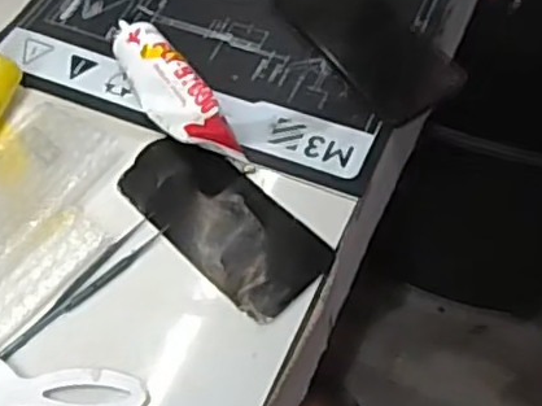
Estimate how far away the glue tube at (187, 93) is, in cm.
58.3
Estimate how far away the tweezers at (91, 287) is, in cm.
51.3
